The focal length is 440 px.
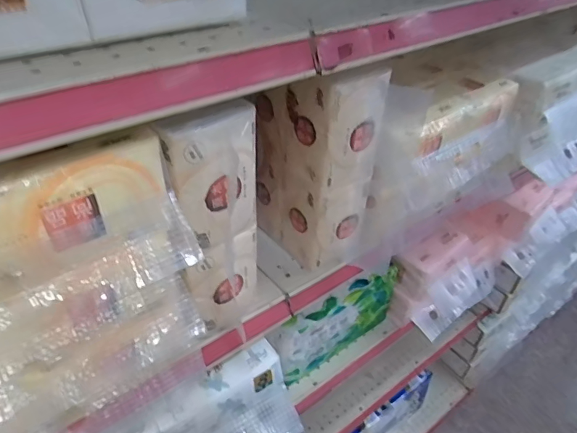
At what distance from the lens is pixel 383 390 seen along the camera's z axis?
1185 mm

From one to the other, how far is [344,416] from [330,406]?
1.70 inches

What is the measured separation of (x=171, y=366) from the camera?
0.427 m

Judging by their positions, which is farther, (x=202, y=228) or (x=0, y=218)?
(x=202, y=228)

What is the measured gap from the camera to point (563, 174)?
78.7 centimetres

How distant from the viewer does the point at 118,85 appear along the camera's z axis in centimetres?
27.3

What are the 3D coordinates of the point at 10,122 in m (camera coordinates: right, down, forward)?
(-0.157, -0.053, 0.246)

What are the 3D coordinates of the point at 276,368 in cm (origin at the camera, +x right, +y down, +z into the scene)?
(-1.5, 18.9, 54.3)

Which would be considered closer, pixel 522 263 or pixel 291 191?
pixel 291 191

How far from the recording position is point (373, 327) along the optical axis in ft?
2.920

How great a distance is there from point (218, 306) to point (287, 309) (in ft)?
0.379

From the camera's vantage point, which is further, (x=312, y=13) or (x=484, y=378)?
(x=484, y=378)

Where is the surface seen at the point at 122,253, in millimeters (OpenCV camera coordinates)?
(-131, 30, 346)

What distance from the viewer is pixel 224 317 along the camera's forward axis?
483mm

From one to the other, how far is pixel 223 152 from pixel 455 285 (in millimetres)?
650

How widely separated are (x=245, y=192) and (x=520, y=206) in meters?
0.799

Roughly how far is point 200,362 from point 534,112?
2.045 ft

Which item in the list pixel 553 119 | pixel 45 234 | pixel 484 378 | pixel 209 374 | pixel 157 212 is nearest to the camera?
pixel 45 234

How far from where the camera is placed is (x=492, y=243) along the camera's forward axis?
104.2 centimetres

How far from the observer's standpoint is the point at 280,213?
23.17 inches

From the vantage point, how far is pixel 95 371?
37.7 cm

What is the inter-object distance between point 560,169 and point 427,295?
0.329 m

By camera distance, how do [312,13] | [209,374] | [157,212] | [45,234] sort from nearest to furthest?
[45,234]
[157,212]
[312,13]
[209,374]
